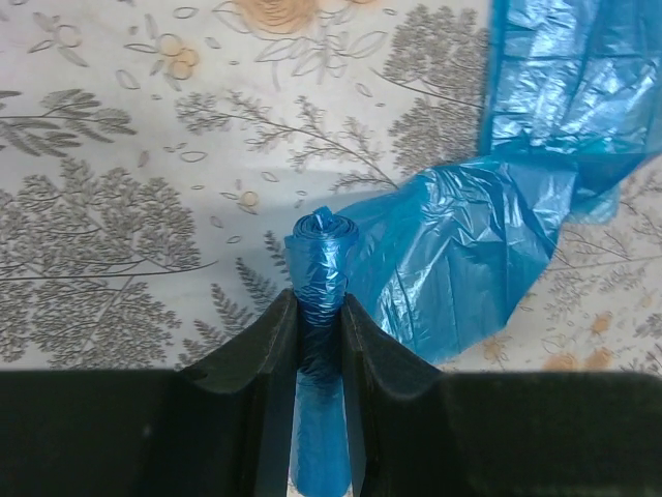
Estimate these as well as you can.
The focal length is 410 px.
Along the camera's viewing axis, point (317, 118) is 0.195 m out.
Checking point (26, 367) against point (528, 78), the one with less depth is point (26, 367).
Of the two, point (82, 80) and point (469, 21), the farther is point (469, 21).
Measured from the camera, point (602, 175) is 0.242 m away.
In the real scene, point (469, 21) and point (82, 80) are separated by 0.183 m, point to point.
